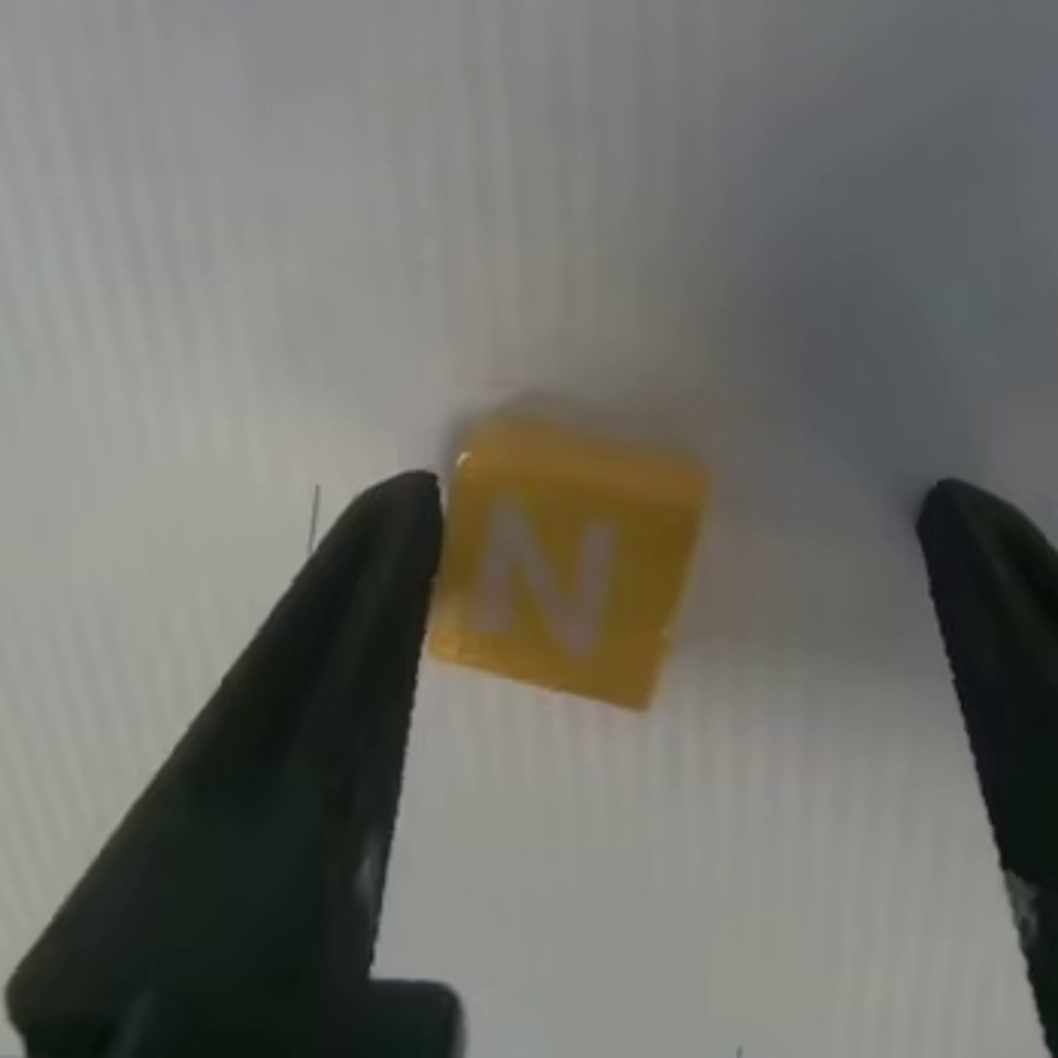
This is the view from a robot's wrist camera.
[request] Tell me the width of the block at column 571, row 501 in the real world. Roughly is fine. Use a full sentence.
[reply] The block at column 571, row 501 has a width of 0.03 m.
[request] Range to the block at column 571, row 501? Roughly is fine. Use a full sentence.
[reply] From where the picture was taken, the block at column 571, row 501 is about 0.12 m away.
